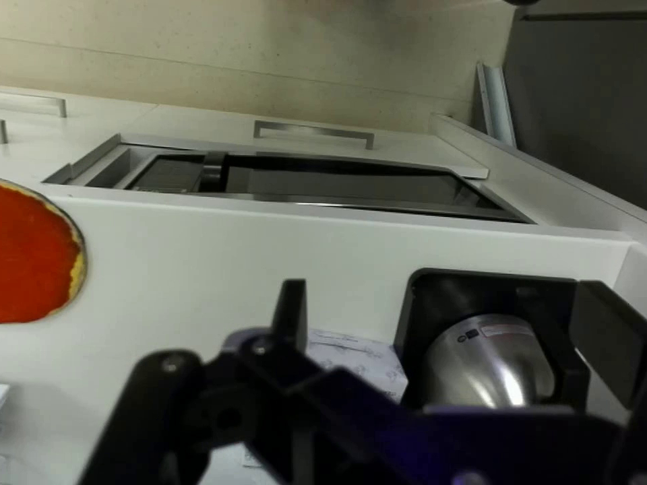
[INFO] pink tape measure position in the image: no pink tape measure visible
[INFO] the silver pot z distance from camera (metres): 0.501
